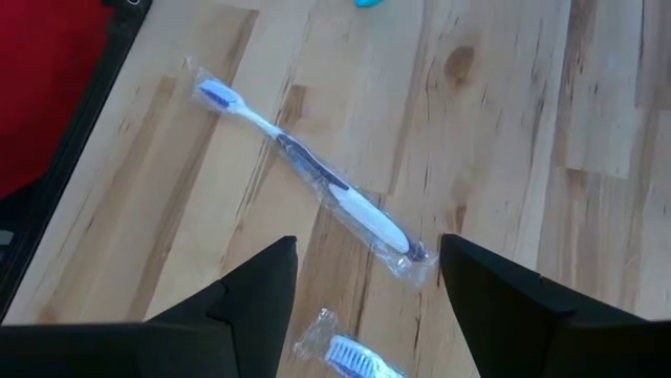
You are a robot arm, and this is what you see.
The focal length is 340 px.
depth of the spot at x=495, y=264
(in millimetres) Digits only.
82
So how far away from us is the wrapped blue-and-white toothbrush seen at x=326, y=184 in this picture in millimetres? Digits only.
214
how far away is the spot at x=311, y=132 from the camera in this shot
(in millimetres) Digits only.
229
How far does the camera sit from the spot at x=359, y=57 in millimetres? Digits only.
241
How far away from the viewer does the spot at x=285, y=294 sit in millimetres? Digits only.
90
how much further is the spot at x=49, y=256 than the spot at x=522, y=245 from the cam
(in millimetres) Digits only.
30
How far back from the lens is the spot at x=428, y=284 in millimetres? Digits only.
195
